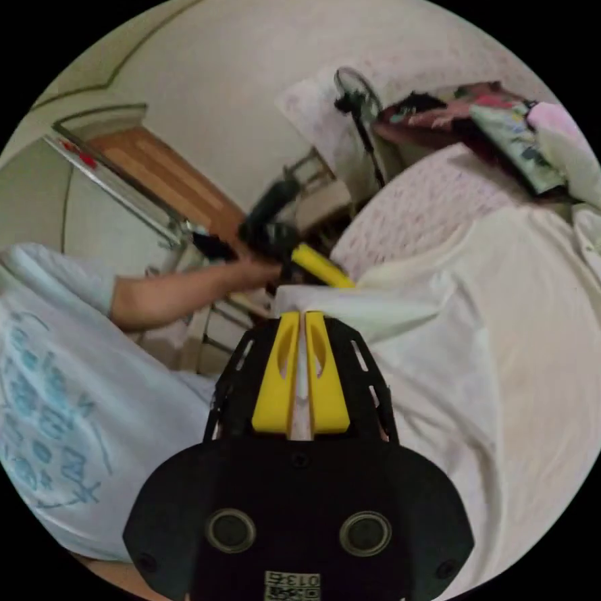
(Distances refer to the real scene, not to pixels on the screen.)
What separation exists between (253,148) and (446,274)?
167.6 cm

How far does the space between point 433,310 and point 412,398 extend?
0.377ft

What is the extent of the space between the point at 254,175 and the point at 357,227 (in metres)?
1.438

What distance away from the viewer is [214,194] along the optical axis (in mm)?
1341

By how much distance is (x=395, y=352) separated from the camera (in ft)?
0.737

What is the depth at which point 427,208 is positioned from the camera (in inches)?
12.58

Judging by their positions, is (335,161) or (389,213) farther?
(335,161)

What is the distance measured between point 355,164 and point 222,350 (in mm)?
1723

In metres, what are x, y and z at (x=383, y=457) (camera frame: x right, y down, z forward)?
(0.025, 0.045, 0.040)

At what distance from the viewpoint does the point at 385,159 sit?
1.318 meters

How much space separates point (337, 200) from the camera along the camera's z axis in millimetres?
1232

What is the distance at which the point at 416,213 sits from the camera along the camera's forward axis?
334mm

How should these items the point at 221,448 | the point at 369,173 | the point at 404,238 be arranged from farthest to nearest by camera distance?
the point at 369,173
the point at 404,238
the point at 221,448

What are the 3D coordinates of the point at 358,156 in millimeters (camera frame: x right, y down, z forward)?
(492, -1233, 1322)

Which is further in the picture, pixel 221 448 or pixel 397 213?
pixel 397 213

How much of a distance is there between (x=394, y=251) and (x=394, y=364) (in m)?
0.207

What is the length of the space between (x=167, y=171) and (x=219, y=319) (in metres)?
1.185

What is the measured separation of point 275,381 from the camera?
7.2 centimetres

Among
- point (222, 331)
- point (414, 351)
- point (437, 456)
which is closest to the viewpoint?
point (437, 456)

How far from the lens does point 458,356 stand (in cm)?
17.3

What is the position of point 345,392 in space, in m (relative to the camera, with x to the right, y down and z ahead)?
(0.018, 0.036, 0.068)

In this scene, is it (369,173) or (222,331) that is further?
(369,173)

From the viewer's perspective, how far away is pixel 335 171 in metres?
1.432
